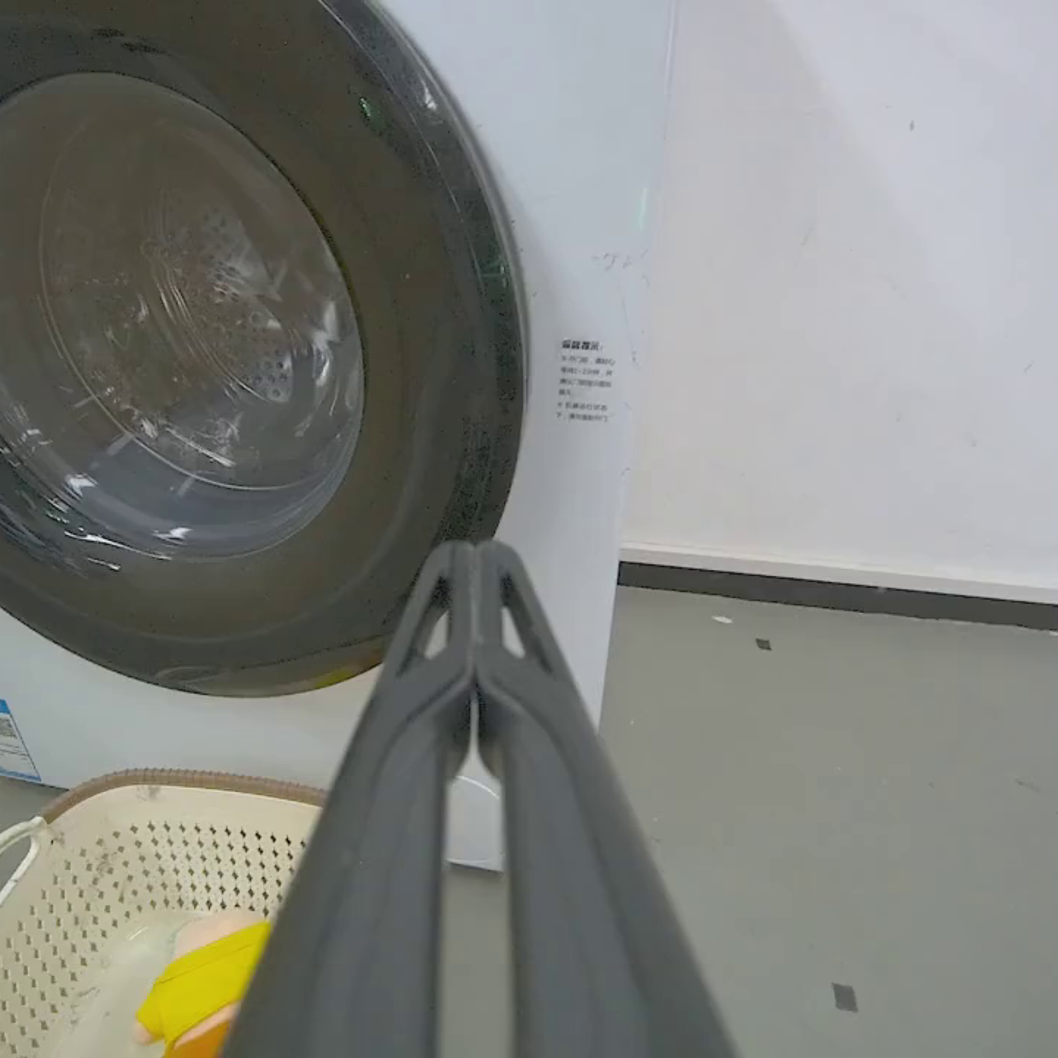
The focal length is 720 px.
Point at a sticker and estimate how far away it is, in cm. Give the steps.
Position in the image: (585, 365)
Edge pixels: (583, 420), (587, 340)
Size in the image = √((587 − 583)² + (420 − 340)²) = 80 px
Actual size ≈ 4.5 cm
Depth = focal length × actual size ÷ size in the image = 720 × 4.5 ÷ 80 = 40.5 cm
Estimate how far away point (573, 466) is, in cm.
42.7
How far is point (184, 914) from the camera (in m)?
0.602
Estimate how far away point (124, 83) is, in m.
0.385
